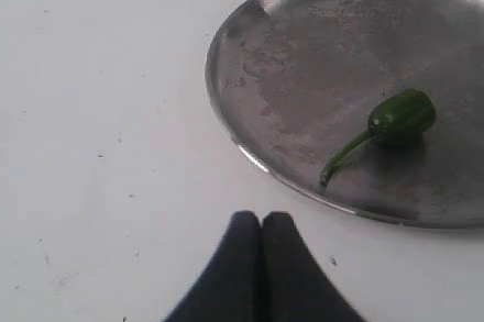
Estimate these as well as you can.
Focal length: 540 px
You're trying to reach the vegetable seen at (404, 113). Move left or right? Right.
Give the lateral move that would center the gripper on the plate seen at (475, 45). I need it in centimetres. 15.6 cm right.
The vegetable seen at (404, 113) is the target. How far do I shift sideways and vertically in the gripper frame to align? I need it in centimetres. 8.4 cm right, then 3.9 cm down.
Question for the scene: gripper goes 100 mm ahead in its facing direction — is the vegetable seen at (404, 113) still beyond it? Yes.
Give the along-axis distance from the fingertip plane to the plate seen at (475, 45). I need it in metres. 0.276 m.
